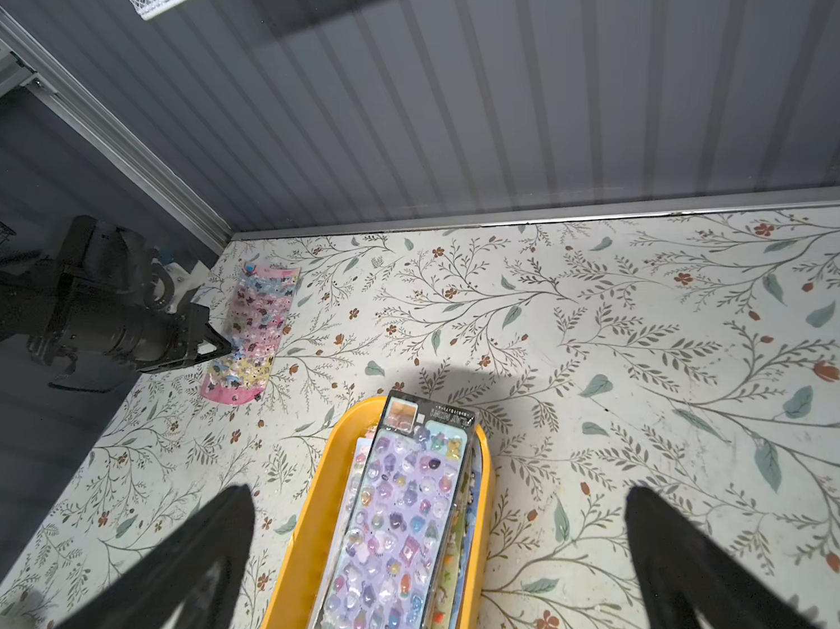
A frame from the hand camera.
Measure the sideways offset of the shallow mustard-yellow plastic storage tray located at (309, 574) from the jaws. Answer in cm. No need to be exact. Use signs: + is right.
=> -12
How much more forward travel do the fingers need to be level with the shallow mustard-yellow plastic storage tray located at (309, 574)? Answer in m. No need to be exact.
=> 0.13
